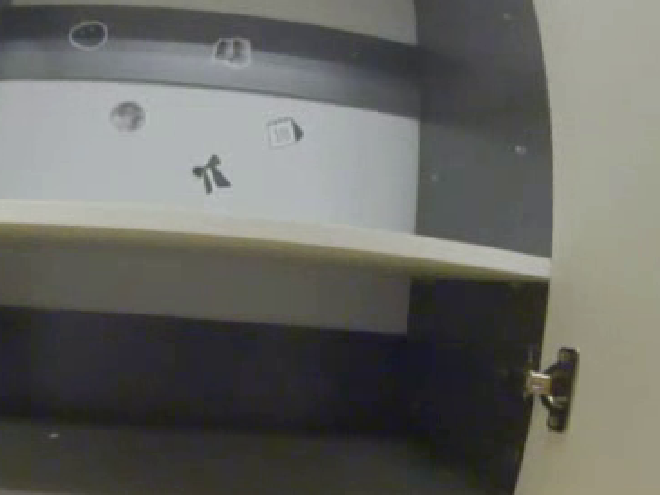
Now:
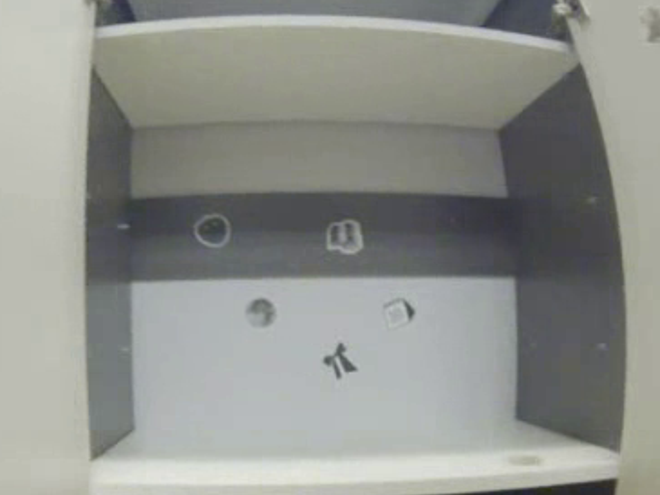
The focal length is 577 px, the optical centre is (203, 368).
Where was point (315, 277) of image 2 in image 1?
[195, 87]
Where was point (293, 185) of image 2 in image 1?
[185, 4]
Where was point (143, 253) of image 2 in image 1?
[9, 52]
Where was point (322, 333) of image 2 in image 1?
[195, 143]
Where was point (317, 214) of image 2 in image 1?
[205, 30]
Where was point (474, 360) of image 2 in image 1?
[367, 193]
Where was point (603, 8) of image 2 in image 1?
out of view
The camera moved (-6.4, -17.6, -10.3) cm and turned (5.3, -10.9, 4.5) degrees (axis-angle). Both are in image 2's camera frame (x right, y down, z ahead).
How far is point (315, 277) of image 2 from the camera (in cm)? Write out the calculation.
Match in image 1: (195, 87)
Lens distortion: too large to triangulate
Estimated depth ≈ 72.4 cm
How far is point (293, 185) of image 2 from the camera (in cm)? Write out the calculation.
Match in image 1: (185, 4)
Lens distortion: too large to triangulate
Estimated depth ≈ 71.6 cm
